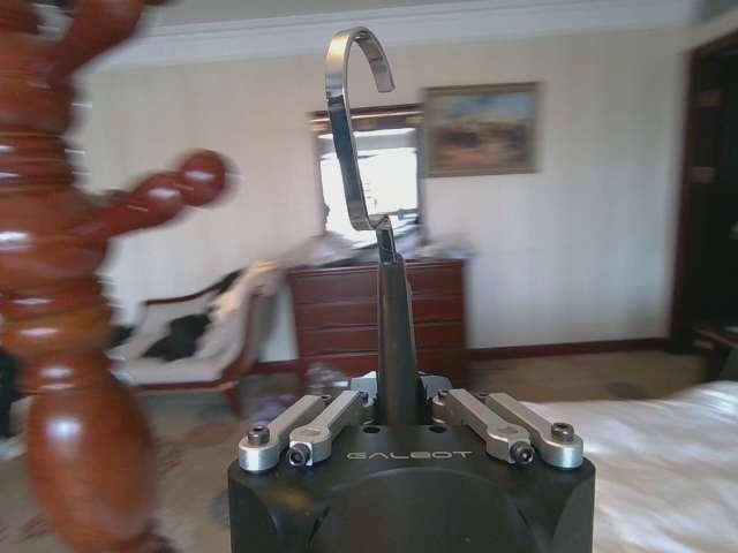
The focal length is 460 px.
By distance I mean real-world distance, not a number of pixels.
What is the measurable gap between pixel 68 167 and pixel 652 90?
3780 millimetres

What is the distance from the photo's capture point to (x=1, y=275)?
26.7cm

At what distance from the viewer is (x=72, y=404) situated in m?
0.300

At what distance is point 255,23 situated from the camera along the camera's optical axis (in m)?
3.051

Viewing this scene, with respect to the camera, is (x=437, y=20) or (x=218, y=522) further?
(x=437, y=20)

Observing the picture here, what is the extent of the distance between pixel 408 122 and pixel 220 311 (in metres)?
1.793

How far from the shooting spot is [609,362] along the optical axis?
3333mm

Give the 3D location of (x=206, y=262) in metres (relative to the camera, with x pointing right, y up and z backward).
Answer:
(-1.235, 0.154, -3.421)

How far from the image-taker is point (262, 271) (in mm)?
2758

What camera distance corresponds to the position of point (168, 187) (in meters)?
0.243

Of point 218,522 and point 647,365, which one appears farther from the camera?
point 647,365

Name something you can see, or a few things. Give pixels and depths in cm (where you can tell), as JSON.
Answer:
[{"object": "reddish coat stand", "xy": [69, 347], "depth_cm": 29.2}, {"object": "clothes hanger", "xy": [386, 300]}]

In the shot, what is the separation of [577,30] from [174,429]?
3709 mm

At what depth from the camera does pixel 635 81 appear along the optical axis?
311.9cm

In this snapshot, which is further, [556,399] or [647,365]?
[647,365]

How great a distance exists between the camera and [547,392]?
2.961 meters

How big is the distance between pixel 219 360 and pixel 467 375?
1609 millimetres

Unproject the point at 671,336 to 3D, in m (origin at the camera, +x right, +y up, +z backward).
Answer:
(2.249, -0.408, -3.370)
